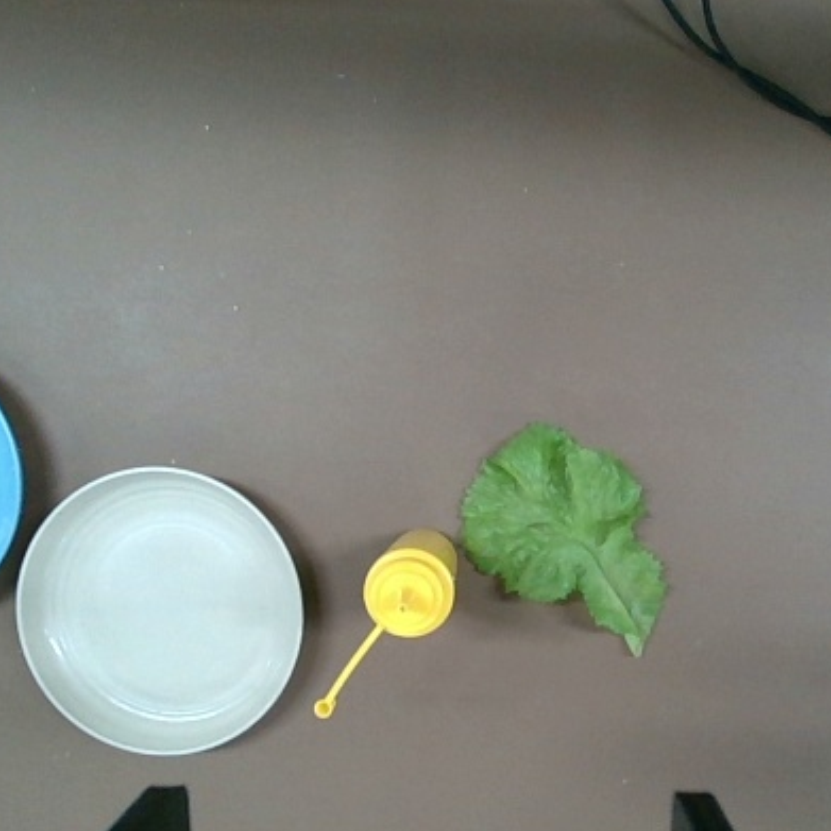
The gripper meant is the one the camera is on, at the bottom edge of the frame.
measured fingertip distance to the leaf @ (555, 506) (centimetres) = 40
